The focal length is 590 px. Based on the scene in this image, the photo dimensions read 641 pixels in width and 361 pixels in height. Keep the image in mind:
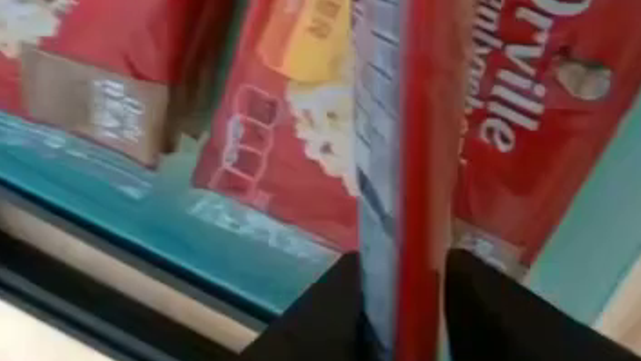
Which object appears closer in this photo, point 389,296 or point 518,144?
point 389,296

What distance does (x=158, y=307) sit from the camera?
11.03 inches

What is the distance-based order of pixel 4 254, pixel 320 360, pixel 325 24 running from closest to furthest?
1. pixel 320 360
2. pixel 325 24
3. pixel 4 254

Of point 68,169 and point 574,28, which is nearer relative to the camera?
point 574,28

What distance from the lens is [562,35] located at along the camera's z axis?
132 mm

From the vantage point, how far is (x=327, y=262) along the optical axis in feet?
0.613

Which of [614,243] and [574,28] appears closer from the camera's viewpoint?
[574,28]

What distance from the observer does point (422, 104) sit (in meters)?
0.074

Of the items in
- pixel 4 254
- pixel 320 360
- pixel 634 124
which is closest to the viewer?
pixel 320 360

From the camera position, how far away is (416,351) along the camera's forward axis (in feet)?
0.264

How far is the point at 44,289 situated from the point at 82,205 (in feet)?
0.335

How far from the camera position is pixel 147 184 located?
0.647ft

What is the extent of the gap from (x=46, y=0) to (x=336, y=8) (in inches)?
3.35

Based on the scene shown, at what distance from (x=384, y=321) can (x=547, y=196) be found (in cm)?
8.5

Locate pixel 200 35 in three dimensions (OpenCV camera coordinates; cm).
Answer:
(-3.7, -4.5, 18.4)

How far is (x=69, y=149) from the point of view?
0.197 m

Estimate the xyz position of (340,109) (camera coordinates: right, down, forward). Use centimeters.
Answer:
(0.6, -2.0, 16.7)

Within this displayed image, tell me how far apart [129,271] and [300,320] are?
22.0cm

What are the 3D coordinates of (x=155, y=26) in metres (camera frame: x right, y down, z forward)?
(-0.048, -0.045, 0.175)

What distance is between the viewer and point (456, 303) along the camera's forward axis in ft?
0.298

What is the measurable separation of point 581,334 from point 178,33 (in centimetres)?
14.5

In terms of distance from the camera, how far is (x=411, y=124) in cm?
7.5

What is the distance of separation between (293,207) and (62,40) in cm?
8.5
